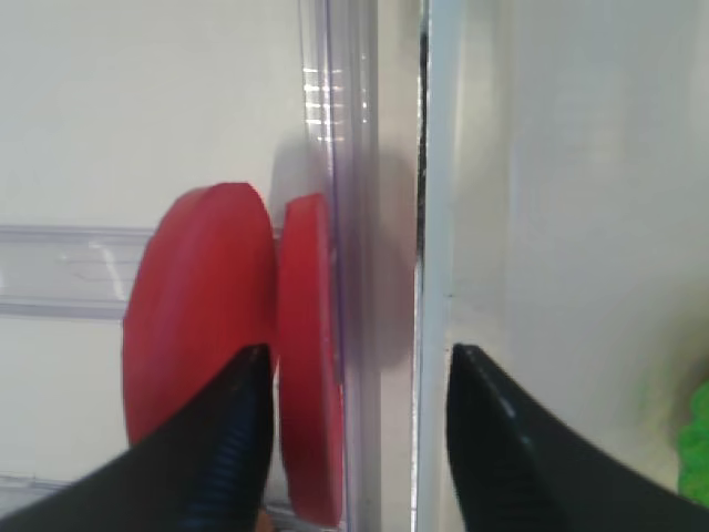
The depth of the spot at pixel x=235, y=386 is 3.8 inches.
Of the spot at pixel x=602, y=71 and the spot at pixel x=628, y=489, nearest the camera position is the spot at pixel x=628, y=489.
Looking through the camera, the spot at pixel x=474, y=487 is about 3.9 inches away.
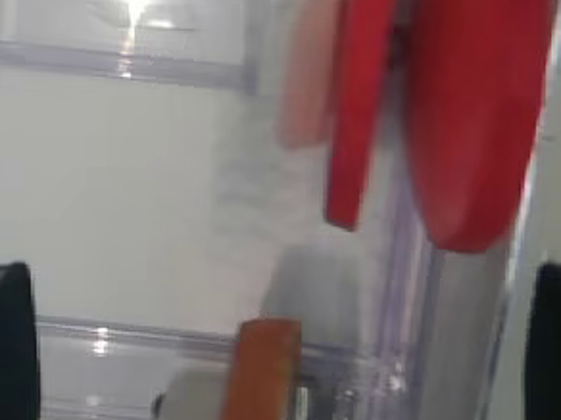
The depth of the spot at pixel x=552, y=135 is 10.6 inches.
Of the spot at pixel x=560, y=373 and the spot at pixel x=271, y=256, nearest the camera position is the spot at pixel x=560, y=373.
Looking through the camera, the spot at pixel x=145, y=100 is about 10.8 inches away.
